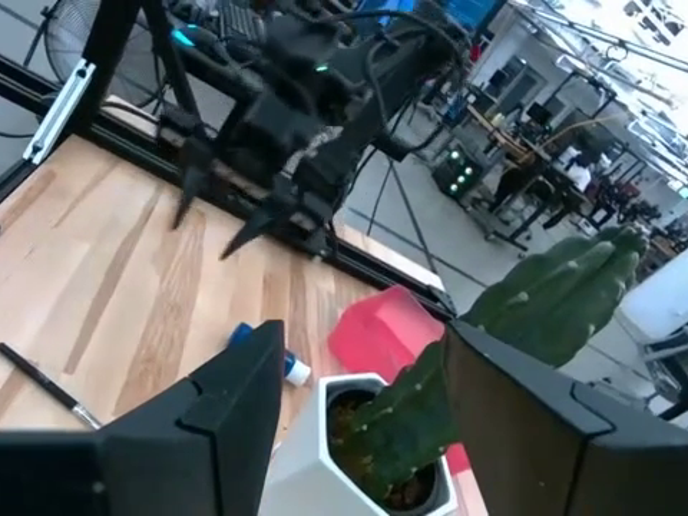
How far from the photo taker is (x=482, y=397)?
8.5cm

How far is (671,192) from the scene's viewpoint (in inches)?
198.56

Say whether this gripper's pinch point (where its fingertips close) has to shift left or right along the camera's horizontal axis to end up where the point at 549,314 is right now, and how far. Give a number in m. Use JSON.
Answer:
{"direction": "right", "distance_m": 0.120}

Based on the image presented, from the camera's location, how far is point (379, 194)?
162.51 inches

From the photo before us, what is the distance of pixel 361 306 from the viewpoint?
67.4 cm

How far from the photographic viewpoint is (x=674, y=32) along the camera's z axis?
15.788 feet

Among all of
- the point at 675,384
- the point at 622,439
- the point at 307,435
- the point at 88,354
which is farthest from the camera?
the point at 675,384

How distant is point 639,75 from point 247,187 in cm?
586.3

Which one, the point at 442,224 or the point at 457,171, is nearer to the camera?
the point at 442,224

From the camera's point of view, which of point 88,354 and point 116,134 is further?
point 116,134

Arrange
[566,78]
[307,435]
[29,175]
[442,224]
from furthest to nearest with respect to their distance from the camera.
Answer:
[566,78] > [442,224] > [29,175] > [307,435]

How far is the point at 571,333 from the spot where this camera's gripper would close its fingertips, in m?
0.220

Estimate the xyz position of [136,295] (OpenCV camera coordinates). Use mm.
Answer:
(-233, 43, 511)

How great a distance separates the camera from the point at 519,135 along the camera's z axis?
5251 millimetres

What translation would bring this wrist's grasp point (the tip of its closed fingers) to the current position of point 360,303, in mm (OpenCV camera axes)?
(17, 45, 555)

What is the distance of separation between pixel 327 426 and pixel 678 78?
594.6 centimetres

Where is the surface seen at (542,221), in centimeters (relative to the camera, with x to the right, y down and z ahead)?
(225.1, -41.5, 540.9)

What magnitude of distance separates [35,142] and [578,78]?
230.60 inches

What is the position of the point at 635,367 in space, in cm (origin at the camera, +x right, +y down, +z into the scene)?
(275.7, 104.0, 452.3)

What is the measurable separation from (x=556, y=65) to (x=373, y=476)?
19.520ft

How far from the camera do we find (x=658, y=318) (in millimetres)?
5018

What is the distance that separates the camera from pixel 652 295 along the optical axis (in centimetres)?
503.4

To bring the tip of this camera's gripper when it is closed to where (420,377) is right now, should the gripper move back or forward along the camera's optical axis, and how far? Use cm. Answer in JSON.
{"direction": "forward", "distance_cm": 22.1}

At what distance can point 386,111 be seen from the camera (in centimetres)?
68.3

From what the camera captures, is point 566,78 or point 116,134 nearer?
point 116,134

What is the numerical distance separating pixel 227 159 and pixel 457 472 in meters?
0.470

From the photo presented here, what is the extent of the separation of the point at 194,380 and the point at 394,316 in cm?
71.7
